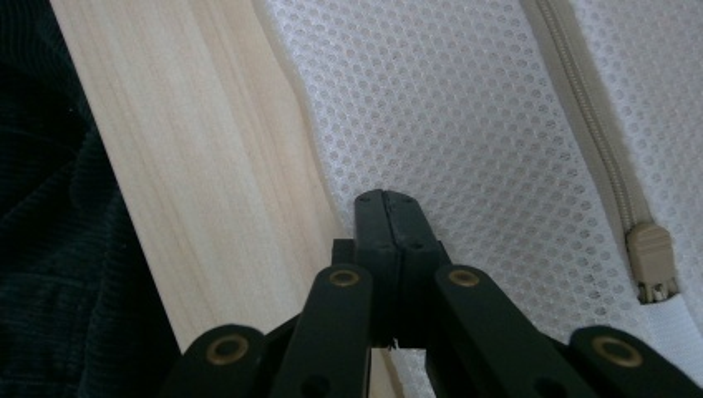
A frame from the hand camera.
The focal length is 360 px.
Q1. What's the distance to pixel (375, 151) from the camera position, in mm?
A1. 97 mm.

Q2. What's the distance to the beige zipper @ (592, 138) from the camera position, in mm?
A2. 107 mm.

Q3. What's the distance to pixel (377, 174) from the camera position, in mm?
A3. 97 mm.

